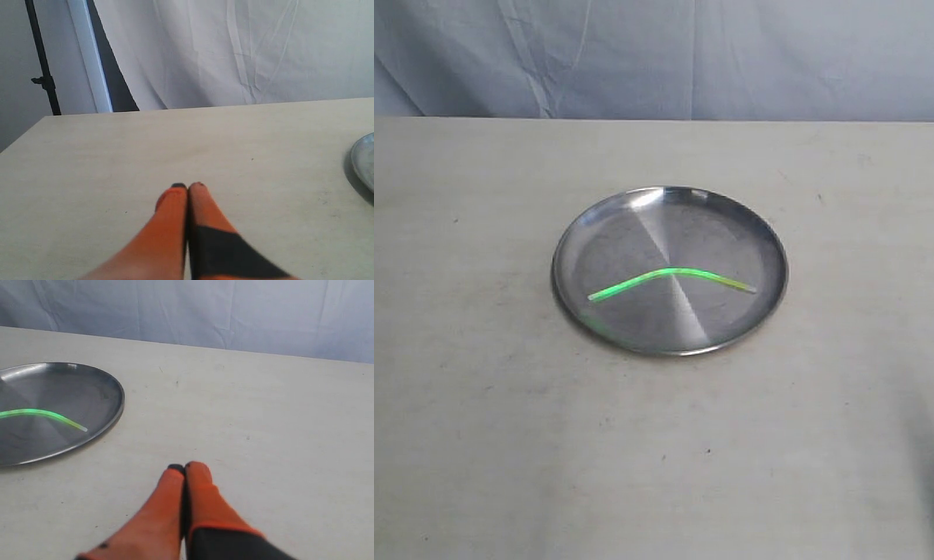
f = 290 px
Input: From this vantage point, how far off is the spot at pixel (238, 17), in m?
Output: 0.733 m.
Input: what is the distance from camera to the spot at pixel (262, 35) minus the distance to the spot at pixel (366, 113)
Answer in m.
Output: 0.152 m.
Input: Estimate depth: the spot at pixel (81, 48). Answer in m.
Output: 1.007 m.
